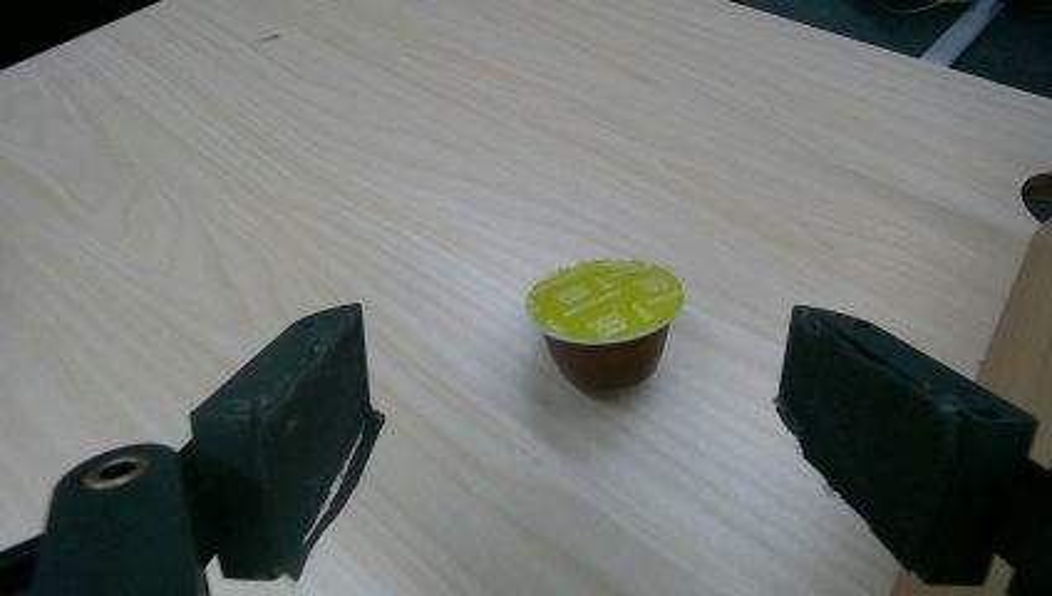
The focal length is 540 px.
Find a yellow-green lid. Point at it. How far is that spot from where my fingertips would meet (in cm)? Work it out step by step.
Where the fingertips would meet: at (567, 329), depth: about 11.2 cm
Yellow-green lid: at (604, 301), depth: about 18.0 cm
Ahead = object depth - fingertip depth = 18.0 - 11.2 = 6.8 cm
Right of the fingertips: about 1.8 cm
Down from the fingertips: about -0.5 cm
Straight-line distance = sqrt(ahead^2 + right^2 + down^2) = sqrt(6.8^2 + 1.8^2 + (-0.5)^2) = 7.1 cm
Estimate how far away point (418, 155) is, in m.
0.283
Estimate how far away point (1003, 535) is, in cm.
6.5
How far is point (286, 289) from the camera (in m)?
0.235
